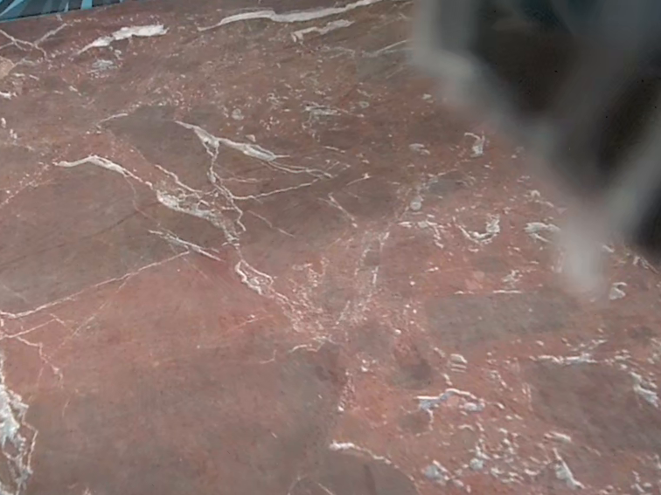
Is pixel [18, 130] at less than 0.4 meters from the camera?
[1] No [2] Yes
2
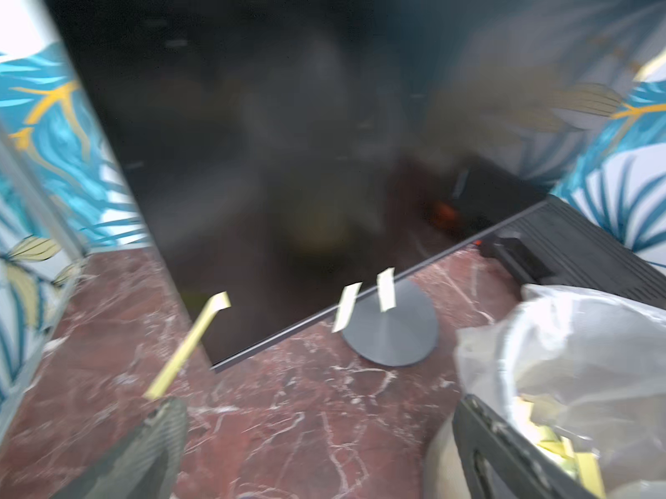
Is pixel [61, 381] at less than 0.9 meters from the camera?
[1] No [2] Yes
2
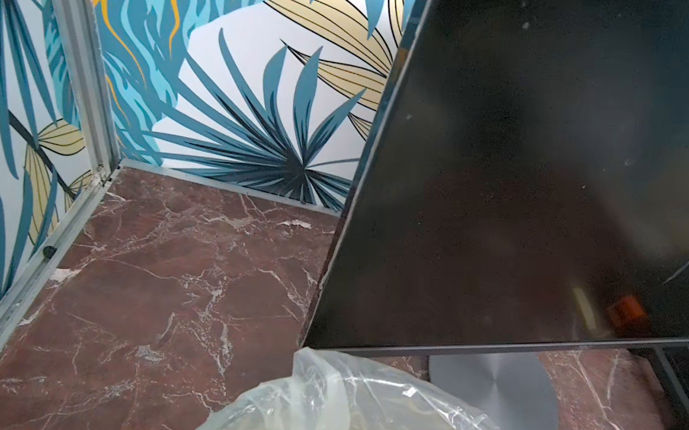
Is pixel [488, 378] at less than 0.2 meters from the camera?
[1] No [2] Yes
1
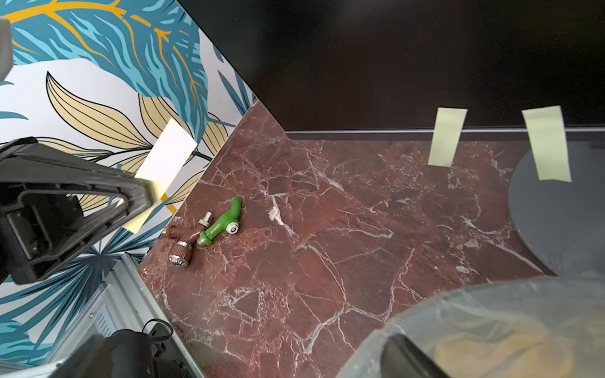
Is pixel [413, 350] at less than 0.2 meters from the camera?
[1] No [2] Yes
2
